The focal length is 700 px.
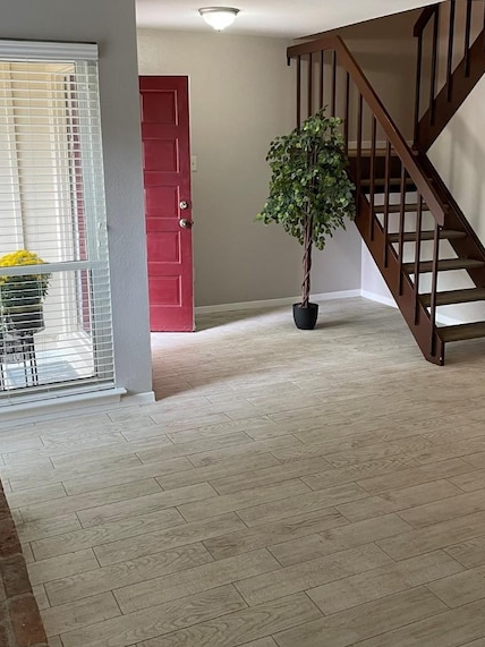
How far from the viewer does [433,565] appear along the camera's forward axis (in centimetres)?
249

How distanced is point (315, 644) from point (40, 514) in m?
1.29

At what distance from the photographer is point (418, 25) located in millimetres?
5712

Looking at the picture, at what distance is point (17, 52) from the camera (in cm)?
335

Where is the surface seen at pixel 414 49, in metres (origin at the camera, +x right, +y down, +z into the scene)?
(1.58, -2.53, 6.32)

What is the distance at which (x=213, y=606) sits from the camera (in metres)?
2.31

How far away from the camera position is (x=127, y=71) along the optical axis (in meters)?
3.61

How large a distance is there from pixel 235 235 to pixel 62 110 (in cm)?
269

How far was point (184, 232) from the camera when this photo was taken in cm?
555

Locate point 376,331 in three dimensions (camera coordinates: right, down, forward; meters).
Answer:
(1.06, 0.06, 5.52)

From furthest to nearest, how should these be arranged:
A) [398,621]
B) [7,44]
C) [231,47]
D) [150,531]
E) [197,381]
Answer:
[231,47] > [197,381] > [7,44] > [150,531] > [398,621]

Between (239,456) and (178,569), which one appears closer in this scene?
(178,569)

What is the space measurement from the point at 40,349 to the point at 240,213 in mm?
2700

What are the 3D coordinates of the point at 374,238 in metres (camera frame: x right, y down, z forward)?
(0.99, -0.64, 5.22)

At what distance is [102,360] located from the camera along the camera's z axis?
13.1ft

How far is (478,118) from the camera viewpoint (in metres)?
5.10

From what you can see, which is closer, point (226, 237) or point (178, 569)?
point (178, 569)

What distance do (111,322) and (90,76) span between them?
51.4 inches

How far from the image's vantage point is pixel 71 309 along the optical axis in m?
3.96

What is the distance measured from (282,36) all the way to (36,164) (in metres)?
3.18

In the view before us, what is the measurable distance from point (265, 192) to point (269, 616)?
448 cm

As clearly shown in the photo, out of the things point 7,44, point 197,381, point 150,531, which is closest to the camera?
point 150,531

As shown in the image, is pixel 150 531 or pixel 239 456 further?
pixel 239 456
